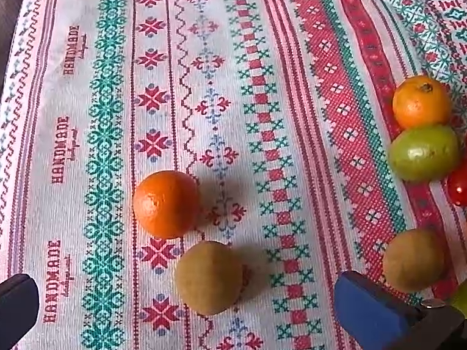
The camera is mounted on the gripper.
**In camera-relative terms, what left/right, up/down and forward/back movement carries the lone orange at [166, 204] to the position of the brown kiwi-like fruit at [208, 277]? Answer in mm. Count right and up and forward as positive.**
(17, -28, -16)

**Assess: is the lone orange at [166, 204] too wide for a finger spread of 20 millimeters? Yes or no?**
Yes.

